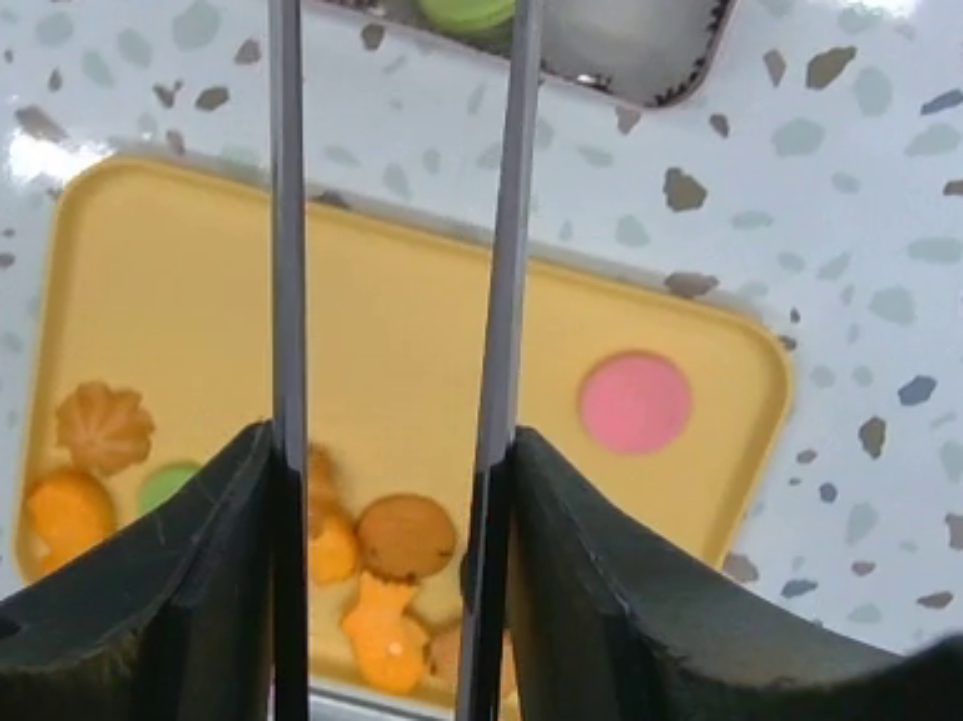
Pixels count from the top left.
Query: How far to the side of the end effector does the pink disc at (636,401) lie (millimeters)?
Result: Right: 98 mm
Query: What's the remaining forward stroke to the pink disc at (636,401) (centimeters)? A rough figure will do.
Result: 16 cm
